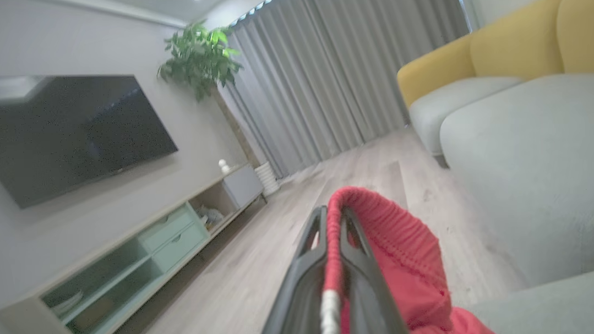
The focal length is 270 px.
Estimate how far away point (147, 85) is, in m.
2.43
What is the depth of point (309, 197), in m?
2.45
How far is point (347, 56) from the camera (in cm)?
327.9
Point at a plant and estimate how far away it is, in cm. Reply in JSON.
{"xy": [200, 54], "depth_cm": 260.5}
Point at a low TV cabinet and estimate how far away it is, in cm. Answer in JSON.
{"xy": [145, 258], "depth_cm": 159.5}
